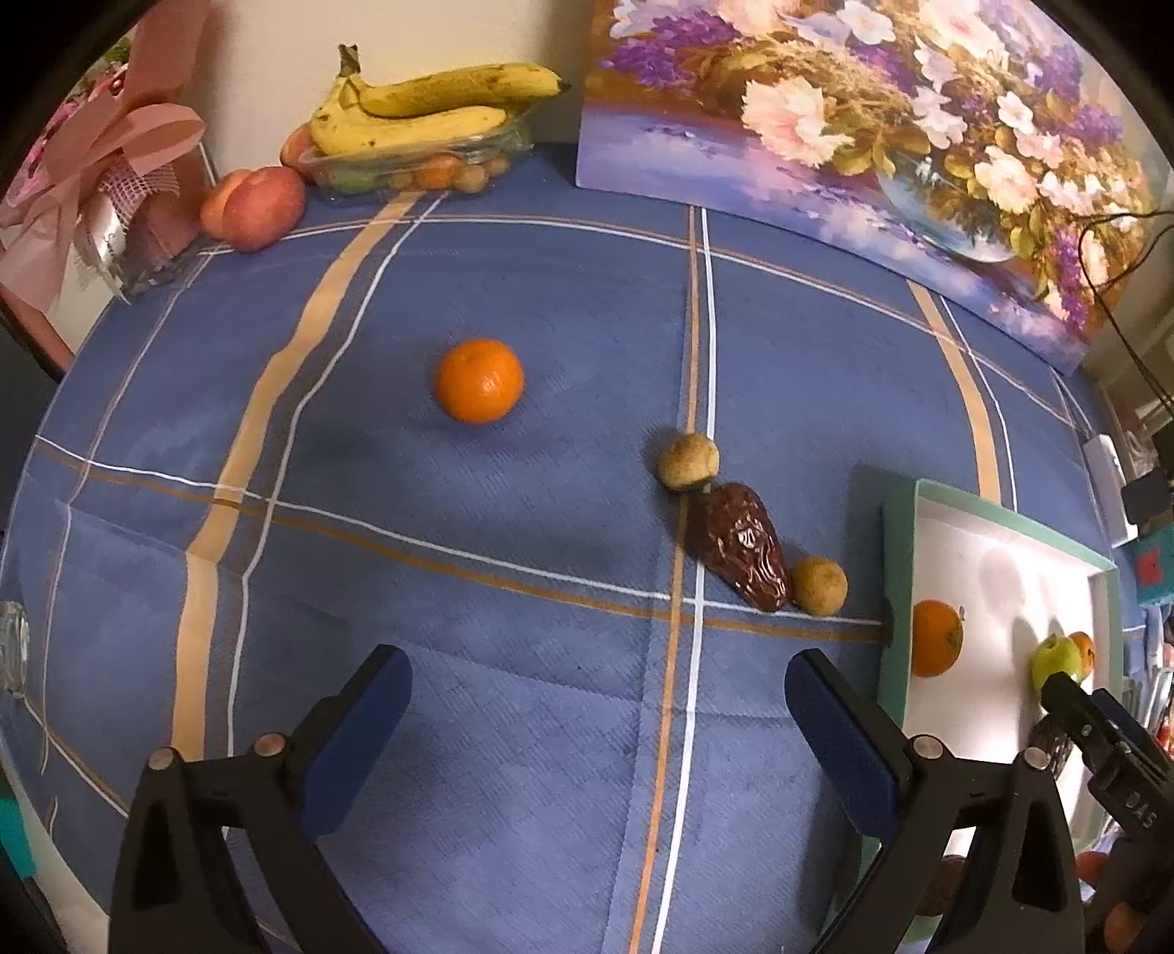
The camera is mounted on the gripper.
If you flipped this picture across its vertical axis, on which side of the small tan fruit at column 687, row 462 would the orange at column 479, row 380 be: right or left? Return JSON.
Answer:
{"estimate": "right"}
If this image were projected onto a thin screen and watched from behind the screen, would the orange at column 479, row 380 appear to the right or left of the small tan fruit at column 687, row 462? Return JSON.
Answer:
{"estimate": "right"}
